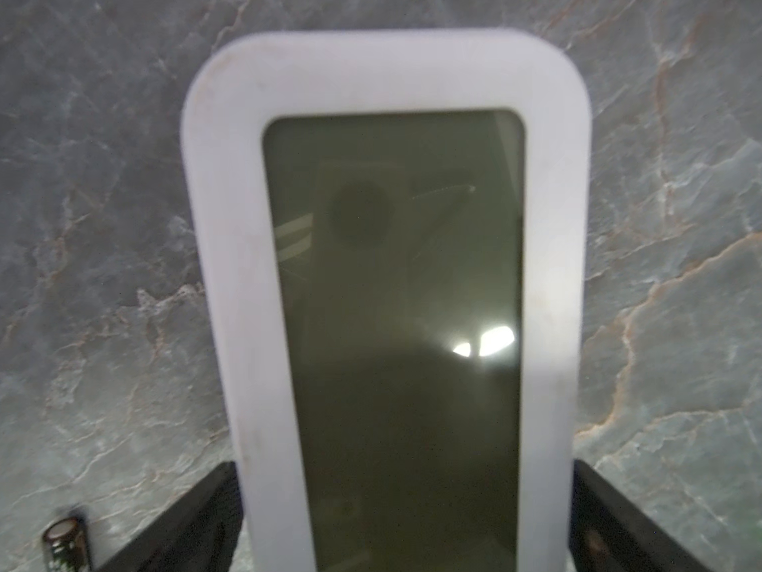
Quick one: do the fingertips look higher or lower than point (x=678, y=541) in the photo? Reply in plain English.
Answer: In the photo, the fingertips appear higher than point (x=678, y=541).
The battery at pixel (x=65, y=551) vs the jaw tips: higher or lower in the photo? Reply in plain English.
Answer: The battery at pixel (x=65, y=551) is lower in the photo.
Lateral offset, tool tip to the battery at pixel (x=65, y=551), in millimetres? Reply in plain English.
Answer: Relative to the jaws, the side-to-side position of the battery at pixel (x=65, y=551) is 114 millimetres to the left.
